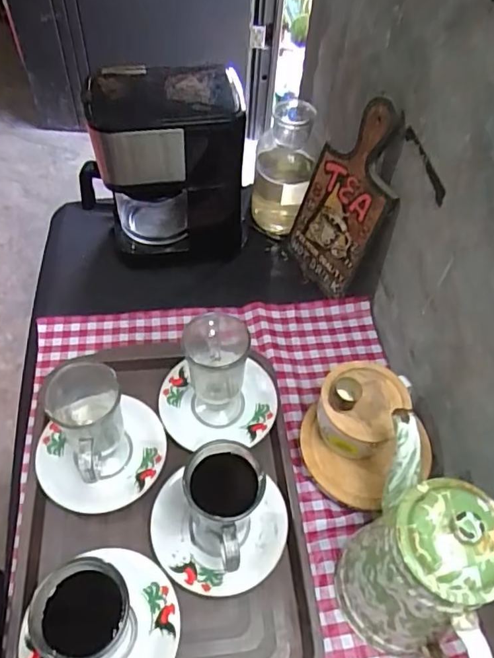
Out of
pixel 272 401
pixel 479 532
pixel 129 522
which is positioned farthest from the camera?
pixel 272 401

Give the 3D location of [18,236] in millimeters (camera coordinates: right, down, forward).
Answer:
(-715, -290, 1654)

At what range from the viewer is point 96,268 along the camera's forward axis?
2.700 feet

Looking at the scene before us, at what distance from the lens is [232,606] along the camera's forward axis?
54.3 cm

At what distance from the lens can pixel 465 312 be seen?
0.543 meters

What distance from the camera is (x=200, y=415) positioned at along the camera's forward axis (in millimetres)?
676

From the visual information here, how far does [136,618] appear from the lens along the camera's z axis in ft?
1.750

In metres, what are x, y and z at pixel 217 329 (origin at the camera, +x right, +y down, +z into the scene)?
(-0.035, 0.001, 0.626)

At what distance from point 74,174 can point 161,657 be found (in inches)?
65.24

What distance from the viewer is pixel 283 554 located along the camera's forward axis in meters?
0.566

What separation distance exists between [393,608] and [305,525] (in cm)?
15.1

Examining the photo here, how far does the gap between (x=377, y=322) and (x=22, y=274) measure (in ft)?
3.821

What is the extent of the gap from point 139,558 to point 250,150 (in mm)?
1729

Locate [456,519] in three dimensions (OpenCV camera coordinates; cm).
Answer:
(16.2, 14.7, 40.6)

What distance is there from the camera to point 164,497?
603 millimetres

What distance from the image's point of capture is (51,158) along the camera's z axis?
1.804 meters

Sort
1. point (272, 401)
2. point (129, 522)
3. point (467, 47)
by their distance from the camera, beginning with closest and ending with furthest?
1. point (467, 47)
2. point (129, 522)
3. point (272, 401)

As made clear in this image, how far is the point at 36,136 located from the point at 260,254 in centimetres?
134.7

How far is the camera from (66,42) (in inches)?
53.46

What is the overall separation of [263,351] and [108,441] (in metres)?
0.246

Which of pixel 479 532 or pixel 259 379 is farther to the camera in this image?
pixel 259 379

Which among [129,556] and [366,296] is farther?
[366,296]

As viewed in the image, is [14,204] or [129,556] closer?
[129,556]
